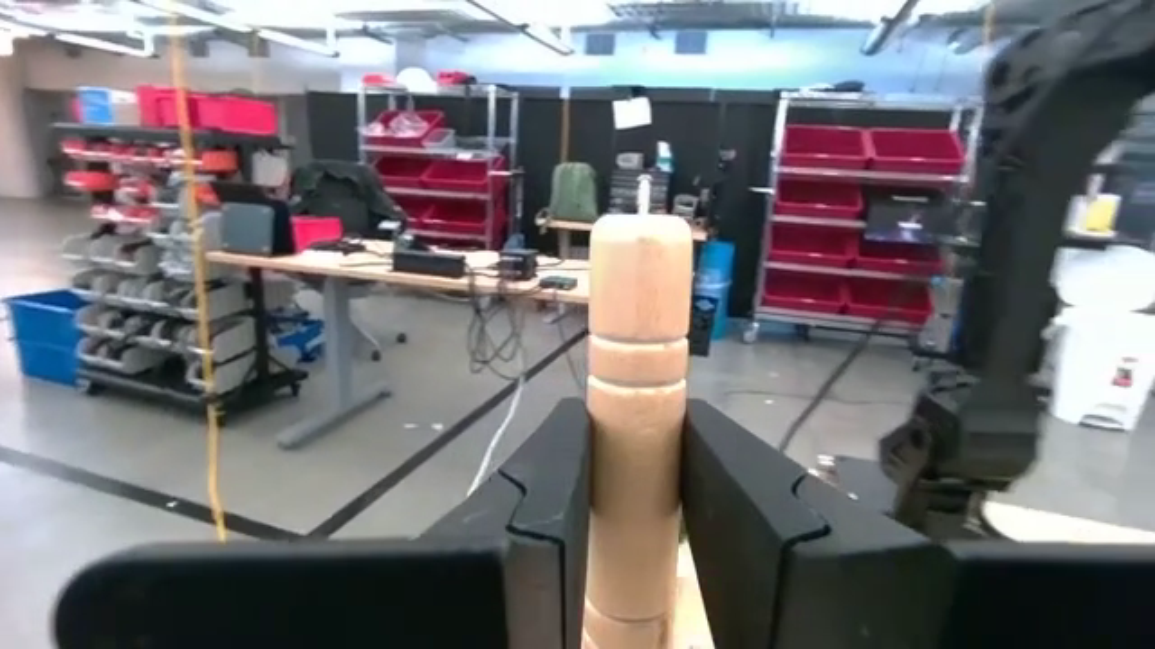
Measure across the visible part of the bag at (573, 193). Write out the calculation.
Physical size ≈ 38.7 cm
Opposite edges: (573, 163), (573, 220)
Size in the image = 220 - 163 = 57 px
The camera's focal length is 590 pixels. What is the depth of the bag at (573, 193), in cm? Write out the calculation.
Distance = focal length × physical size / size in the image = 590 × 38.7 / 57 = 400.6 cm
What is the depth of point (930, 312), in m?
3.779
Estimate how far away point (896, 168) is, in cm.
370.1
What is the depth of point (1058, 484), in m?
2.474
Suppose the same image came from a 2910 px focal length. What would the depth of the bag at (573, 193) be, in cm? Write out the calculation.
Distance = focal length × physical size / size in the image = 2910 × 38.7 / 57 = 1975.7 cm
